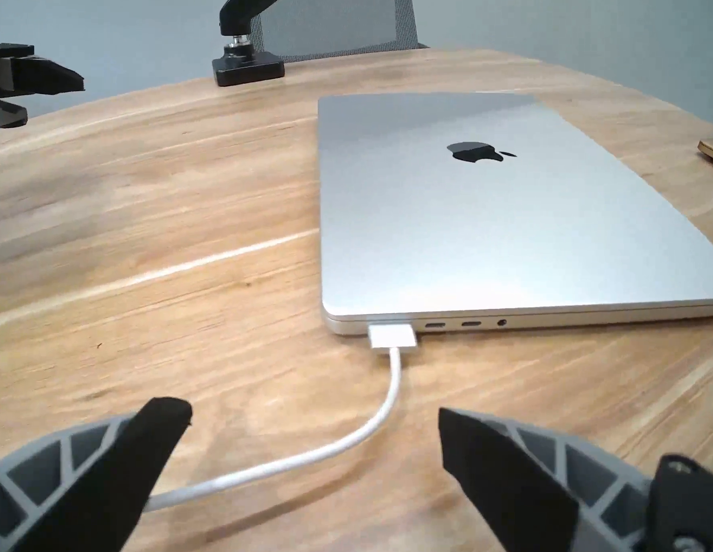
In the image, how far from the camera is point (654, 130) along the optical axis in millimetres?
407

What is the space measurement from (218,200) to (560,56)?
282.5 cm

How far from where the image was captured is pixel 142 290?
0.619 feet

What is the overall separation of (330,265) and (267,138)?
0.734 ft

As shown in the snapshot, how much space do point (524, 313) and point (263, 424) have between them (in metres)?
0.112

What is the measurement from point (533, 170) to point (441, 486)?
21.4 cm

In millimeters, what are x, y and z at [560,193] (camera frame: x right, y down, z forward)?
(122, -50, 236)

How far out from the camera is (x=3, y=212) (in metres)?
0.260

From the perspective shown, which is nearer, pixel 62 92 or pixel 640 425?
pixel 640 425

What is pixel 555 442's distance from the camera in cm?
7.8

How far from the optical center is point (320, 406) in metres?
0.140

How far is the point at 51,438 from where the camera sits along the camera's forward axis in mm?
67

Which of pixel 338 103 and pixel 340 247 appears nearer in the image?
pixel 340 247

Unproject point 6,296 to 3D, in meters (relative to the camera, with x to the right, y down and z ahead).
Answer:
(-0.197, 0.009, 0.184)

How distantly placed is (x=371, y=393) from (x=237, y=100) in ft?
1.424

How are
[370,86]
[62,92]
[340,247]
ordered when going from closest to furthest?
[340,247], [62,92], [370,86]

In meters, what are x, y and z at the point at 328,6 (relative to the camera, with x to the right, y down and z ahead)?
(-0.062, -0.691, 0.964)

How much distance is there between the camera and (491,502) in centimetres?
8.4

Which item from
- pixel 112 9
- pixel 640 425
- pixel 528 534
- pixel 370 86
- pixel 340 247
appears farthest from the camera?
pixel 112 9

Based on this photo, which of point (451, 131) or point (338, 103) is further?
point (338, 103)

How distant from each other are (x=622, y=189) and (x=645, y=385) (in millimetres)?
145

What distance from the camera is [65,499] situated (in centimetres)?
5.4

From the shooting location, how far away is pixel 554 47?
7.684ft
